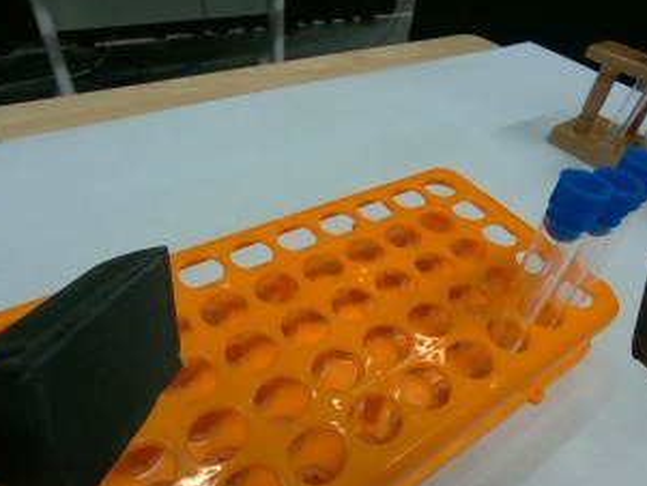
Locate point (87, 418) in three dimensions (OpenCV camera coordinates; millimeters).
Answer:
(-32, 24, 65)

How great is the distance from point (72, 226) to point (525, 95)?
430 millimetres

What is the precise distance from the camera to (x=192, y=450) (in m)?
0.145

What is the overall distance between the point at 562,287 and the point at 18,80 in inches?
80.26

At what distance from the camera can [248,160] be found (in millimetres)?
348

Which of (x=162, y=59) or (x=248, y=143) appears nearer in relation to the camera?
(x=248, y=143)

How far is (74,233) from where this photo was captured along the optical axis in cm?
28.1

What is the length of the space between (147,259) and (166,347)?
16 millimetres

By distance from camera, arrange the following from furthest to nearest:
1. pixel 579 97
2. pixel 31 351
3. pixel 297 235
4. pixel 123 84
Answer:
pixel 123 84 → pixel 579 97 → pixel 297 235 → pixel 31 351

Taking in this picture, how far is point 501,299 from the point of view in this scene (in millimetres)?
196

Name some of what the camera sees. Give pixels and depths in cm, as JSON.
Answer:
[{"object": "orange tube rack", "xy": [336, 345], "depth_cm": 17.4}]

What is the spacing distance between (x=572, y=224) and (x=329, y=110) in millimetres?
308

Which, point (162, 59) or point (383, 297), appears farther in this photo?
point (162, 59)

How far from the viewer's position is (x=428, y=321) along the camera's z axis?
0.188 metres

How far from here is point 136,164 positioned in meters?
0.335

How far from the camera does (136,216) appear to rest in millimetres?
295

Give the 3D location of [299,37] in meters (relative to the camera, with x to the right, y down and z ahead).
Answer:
(-0.108, -0.978, 2.245)

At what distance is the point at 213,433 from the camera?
0.496ft
